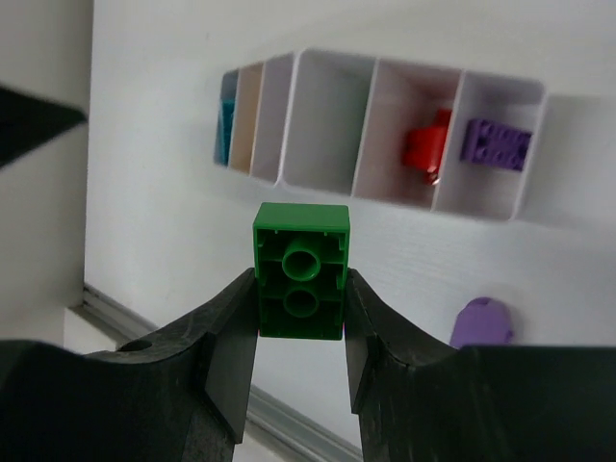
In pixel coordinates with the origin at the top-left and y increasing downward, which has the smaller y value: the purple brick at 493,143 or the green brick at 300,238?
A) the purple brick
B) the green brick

A) the purple brick

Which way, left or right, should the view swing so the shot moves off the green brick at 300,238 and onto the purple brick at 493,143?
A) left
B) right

B) right

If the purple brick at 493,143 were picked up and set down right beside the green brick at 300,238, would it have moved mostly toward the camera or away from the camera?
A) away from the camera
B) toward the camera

B) toward the camera

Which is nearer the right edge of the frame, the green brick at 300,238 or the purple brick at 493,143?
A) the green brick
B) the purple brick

B) the purple brick

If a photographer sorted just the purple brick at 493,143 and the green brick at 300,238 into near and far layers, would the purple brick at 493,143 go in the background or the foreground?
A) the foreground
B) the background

B) the background

